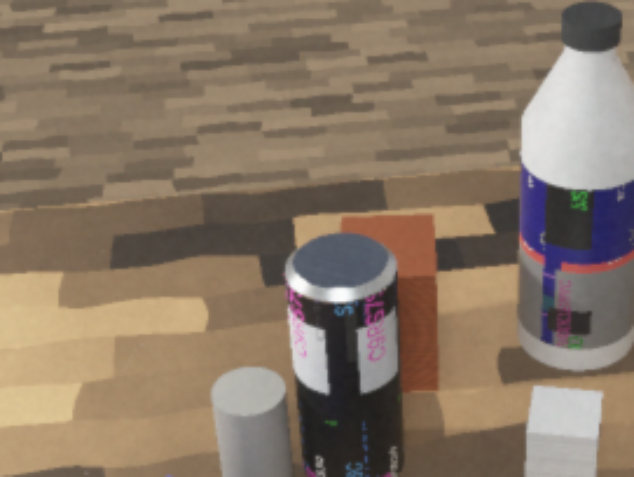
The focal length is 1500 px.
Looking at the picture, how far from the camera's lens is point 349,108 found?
2.316 metres

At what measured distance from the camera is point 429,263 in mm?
791

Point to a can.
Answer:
(347, 363)

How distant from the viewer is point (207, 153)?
2.235 m

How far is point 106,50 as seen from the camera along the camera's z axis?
2516mm
